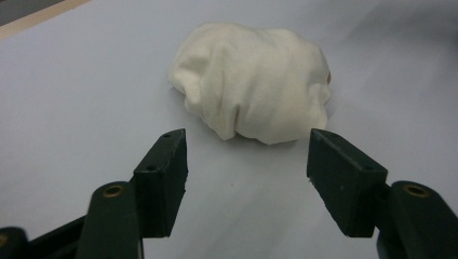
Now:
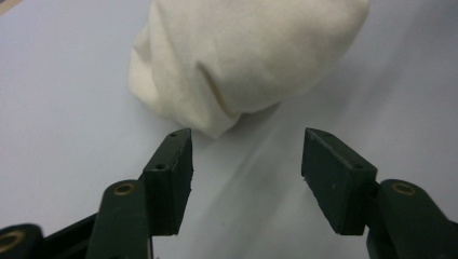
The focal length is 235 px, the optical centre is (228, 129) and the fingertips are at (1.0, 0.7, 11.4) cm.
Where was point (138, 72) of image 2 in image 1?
[182, 74]
